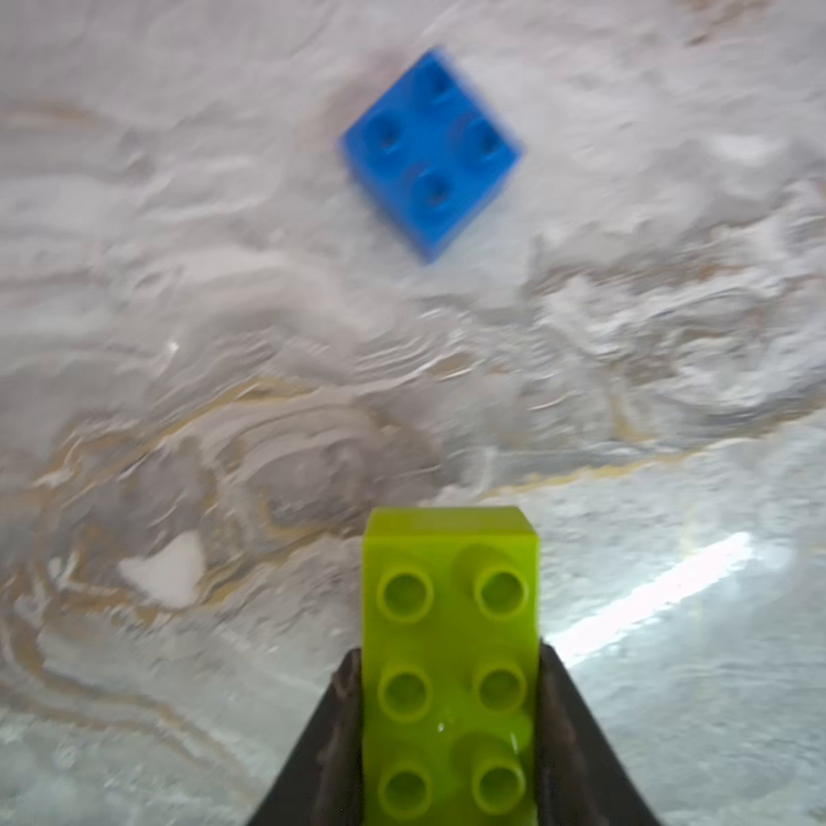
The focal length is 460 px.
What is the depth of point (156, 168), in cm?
12.2
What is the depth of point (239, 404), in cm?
12.6
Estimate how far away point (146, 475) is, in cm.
12.4
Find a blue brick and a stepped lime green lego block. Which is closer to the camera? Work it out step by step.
Blue brick: at (431, 156), depth: about 11.2 cm
Stepped lime green lego block: at (449, 663), depth: about 8.1 cm
Compare the depths: 8.1 < 11.2
Closer to the camera: stepped lime green lego block
